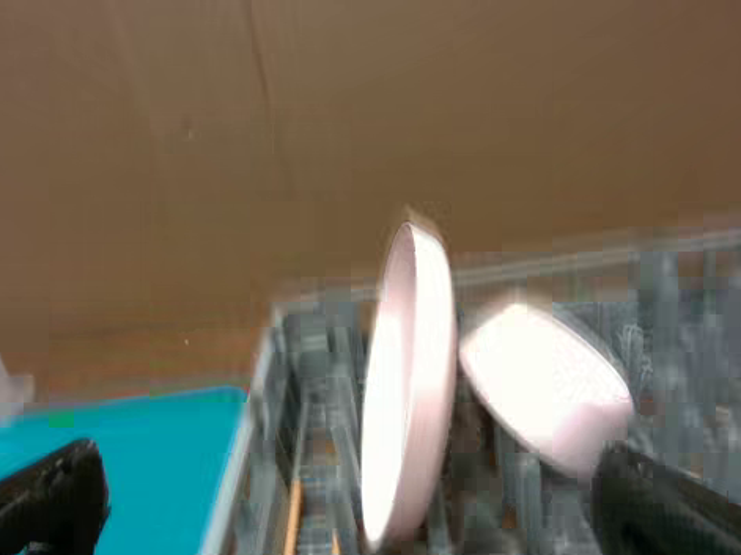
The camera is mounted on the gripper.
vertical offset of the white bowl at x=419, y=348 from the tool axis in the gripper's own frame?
Down: 50 millimeters.

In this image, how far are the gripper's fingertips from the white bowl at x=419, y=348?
136 millimeters.

